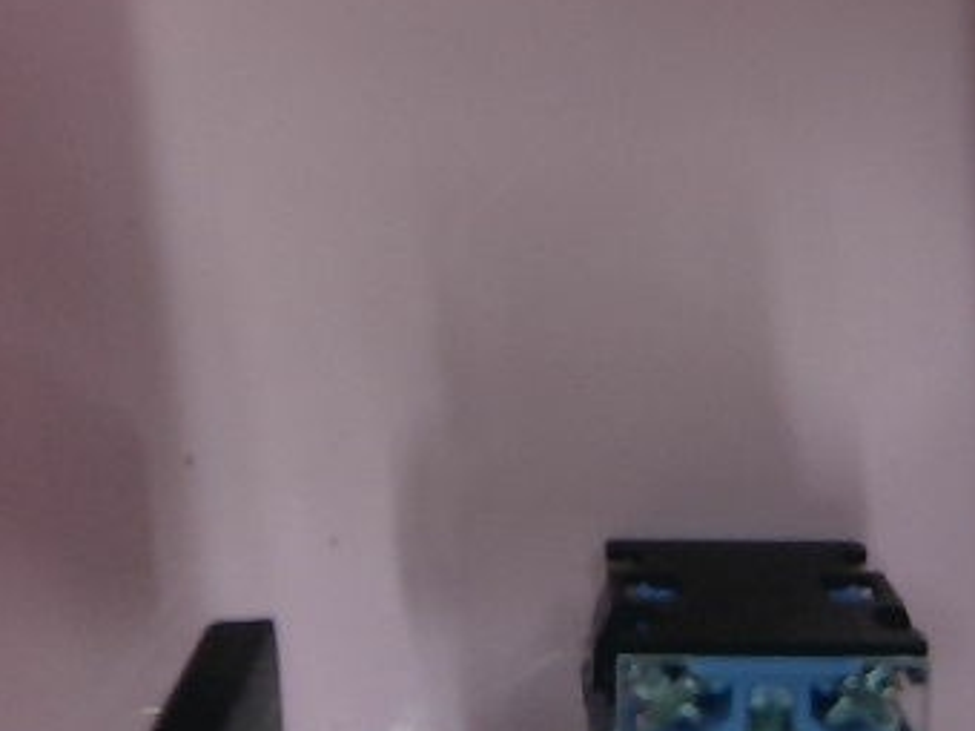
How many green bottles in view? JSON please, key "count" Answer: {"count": 0}
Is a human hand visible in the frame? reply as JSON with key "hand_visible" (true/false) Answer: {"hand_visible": false}
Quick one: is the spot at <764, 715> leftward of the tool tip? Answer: no
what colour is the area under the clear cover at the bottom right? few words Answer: Mostly blue
